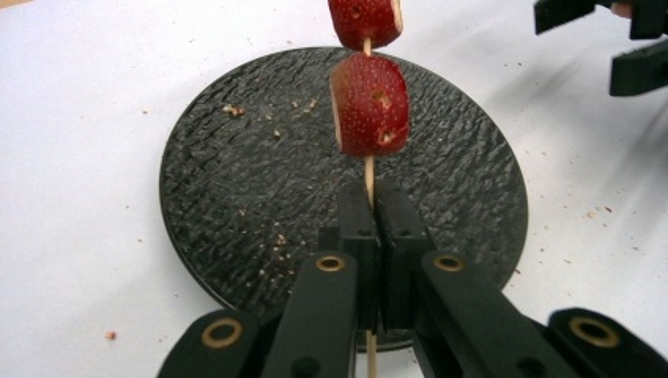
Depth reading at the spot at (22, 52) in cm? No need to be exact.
Approximately 25 cm.
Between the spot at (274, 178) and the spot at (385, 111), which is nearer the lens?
The spot at (385, 111) is nearer.
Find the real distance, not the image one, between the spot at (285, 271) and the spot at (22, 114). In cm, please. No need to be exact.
That's roughly 21 cm.
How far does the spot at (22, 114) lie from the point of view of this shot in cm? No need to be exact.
The camera is 22 cm from the spot at (22, 114).
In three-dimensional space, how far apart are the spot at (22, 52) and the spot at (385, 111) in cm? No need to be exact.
It's about 31 cm.
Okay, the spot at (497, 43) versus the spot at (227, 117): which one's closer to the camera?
That's the spot at (227, 117).
